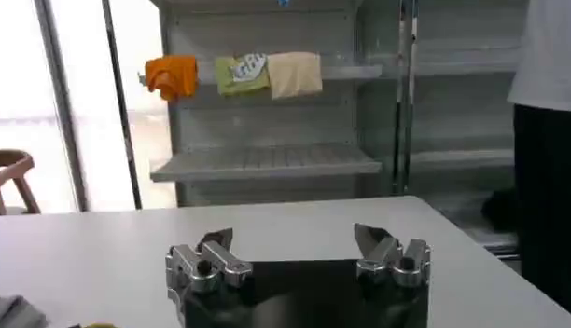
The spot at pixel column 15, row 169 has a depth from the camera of 1.4 m.
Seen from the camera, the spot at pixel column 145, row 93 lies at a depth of 1.7 m.
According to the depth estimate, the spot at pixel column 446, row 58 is 1.5 m from the camera.
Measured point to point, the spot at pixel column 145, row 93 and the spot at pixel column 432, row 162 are 1.5 m apart.
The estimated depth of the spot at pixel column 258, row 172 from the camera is 1.2 m.
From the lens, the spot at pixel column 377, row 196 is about 1.3 m away.
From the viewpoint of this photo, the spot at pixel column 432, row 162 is 1.2 m away.
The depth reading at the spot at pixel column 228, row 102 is 1.5 m.
